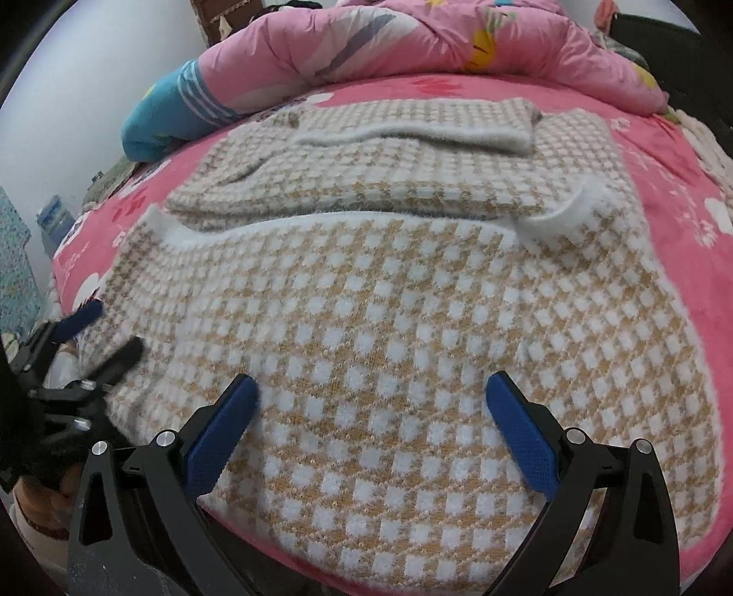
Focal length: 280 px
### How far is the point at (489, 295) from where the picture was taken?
11.3 centimeters

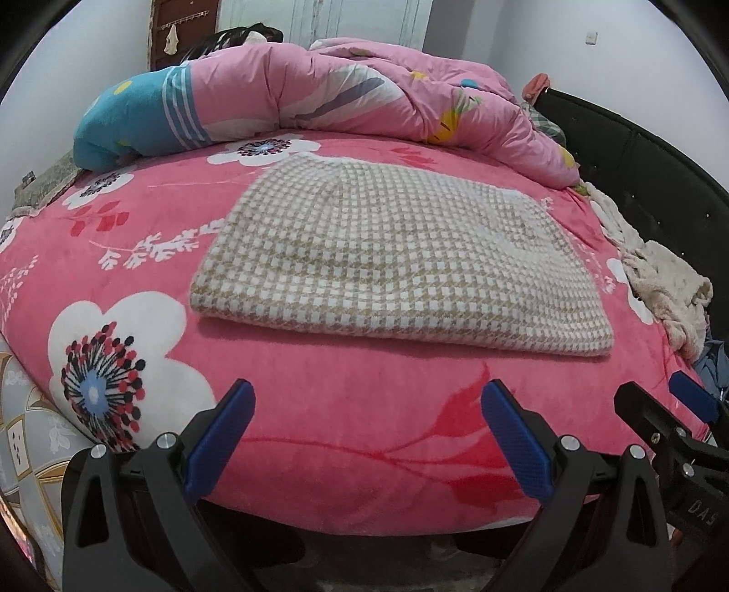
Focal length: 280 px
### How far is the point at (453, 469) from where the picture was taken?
17.4 centimeters

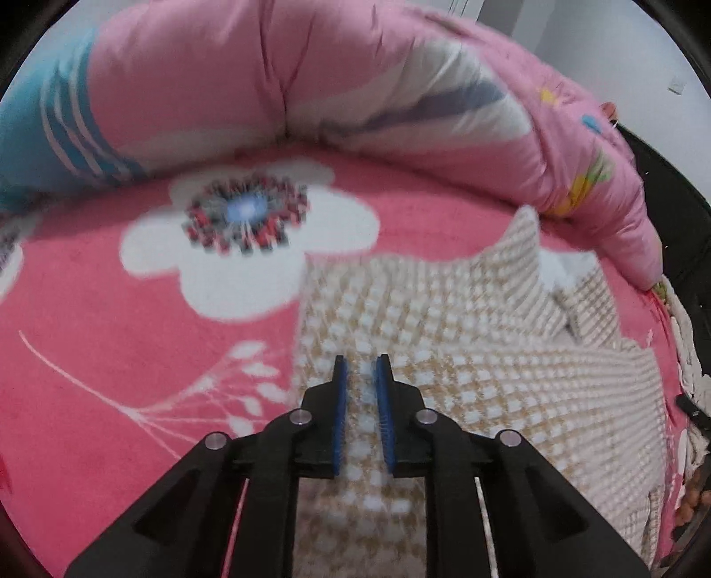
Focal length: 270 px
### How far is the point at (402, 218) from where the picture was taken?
27.7 centimeters

